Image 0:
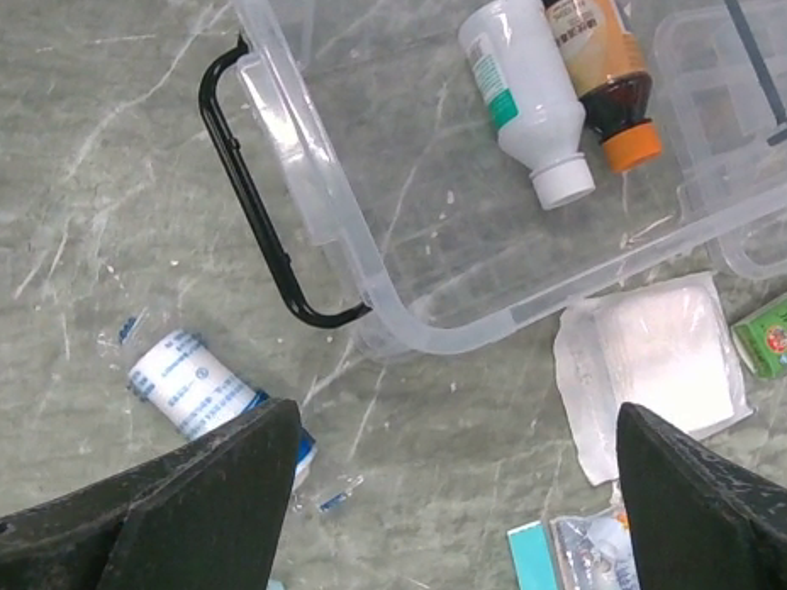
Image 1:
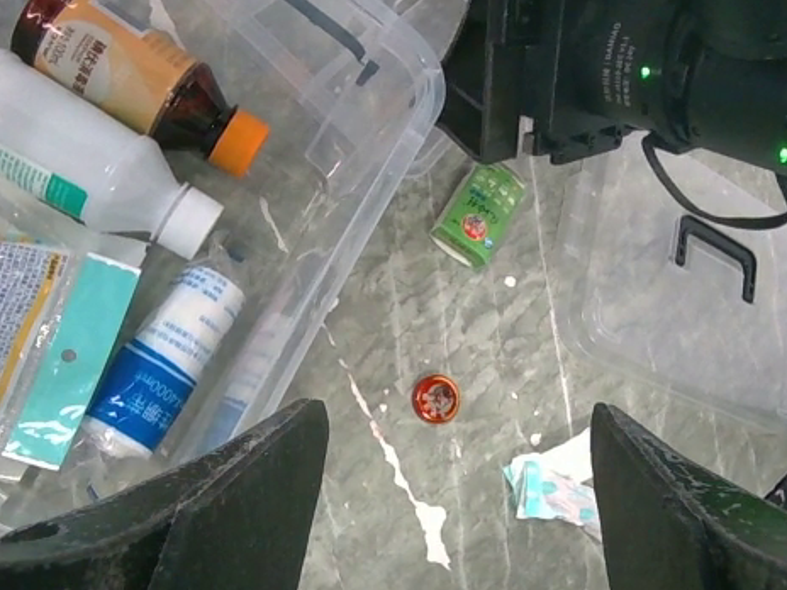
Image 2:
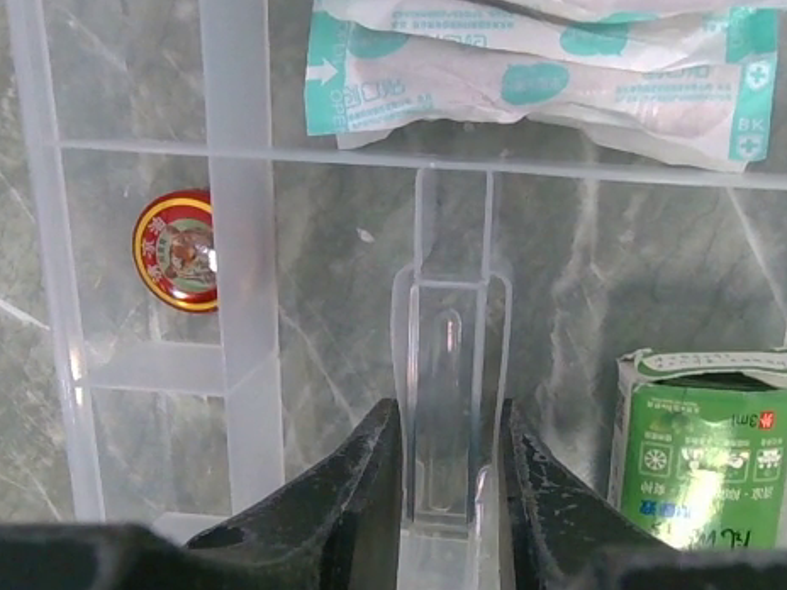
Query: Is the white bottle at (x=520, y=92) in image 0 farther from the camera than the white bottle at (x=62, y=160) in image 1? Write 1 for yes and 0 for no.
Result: 1
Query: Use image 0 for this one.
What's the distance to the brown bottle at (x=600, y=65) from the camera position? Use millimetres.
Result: about 330 millimeters
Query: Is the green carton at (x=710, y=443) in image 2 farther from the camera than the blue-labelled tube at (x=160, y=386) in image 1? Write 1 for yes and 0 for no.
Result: 0
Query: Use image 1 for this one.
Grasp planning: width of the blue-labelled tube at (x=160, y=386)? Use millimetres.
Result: about 30 millimeters
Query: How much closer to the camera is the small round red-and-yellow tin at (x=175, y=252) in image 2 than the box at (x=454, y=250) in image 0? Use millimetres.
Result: 203 millimeters
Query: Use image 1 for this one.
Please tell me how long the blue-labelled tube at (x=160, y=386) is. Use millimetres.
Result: about 84 millimeters
